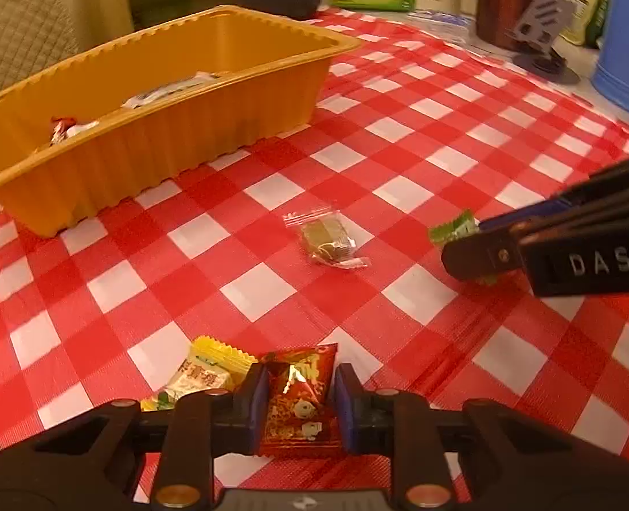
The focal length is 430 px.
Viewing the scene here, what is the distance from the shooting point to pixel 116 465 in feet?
0.223

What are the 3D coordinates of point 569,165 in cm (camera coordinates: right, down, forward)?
(19.1, -6.8, 27.5)

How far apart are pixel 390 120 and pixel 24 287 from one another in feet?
0.916

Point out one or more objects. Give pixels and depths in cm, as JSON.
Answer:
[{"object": "red snack packet", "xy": [300, 402], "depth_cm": 14.0}, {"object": "checked tablecloth", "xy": [429, 148], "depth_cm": 28.9}]

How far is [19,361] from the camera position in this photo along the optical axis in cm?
17.5

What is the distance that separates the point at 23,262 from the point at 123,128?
107mm

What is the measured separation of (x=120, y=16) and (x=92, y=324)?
3.180 feet

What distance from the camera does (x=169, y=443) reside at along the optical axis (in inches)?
2.88

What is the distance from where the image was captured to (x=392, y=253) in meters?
0.219

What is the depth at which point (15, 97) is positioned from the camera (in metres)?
0.297

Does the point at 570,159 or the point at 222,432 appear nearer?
the point at 222,432

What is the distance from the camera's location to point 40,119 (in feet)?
1.047

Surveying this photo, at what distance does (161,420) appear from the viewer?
9.0 centimetres

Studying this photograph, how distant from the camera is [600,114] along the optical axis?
33.9 cm

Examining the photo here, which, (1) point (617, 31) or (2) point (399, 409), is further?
(1) point (617, 31)

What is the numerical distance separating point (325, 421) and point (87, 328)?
13.0cm

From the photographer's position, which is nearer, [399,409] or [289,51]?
[399,409]

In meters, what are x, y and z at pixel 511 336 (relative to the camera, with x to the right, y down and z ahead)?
(0.091, 0.037, 0.179)
